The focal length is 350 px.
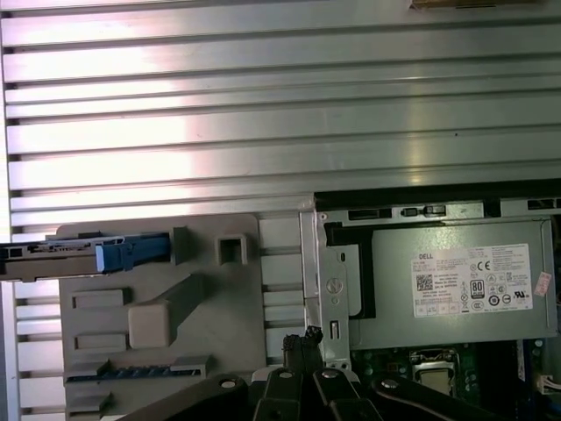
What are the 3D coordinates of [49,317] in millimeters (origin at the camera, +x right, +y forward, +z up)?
(-252, 377, -113)

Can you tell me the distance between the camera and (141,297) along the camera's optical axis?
1.214ft

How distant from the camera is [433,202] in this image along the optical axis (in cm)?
21.1

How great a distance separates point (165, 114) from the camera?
1.246ft

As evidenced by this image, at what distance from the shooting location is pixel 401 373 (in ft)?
1.160

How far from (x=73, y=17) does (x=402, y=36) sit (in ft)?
1.199

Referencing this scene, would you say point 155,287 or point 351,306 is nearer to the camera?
point 351,306

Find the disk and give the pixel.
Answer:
(53, 258)

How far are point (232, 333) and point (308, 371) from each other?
0.862 ft

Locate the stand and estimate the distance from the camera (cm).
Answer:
[220,350], 37.2 cm

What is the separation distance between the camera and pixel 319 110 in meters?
0.379

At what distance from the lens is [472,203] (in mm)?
211

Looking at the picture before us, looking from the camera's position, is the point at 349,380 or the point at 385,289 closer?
the point at 349,380

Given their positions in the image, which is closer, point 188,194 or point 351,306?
point 351,306

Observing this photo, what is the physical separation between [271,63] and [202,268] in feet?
0.773

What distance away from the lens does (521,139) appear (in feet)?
1.243

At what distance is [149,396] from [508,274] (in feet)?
1.171

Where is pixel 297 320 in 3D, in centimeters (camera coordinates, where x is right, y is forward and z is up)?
(2.0, 37.7, -11.4)

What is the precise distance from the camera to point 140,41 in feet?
1.248

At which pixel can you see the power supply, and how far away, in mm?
(457, 290), 221 mm
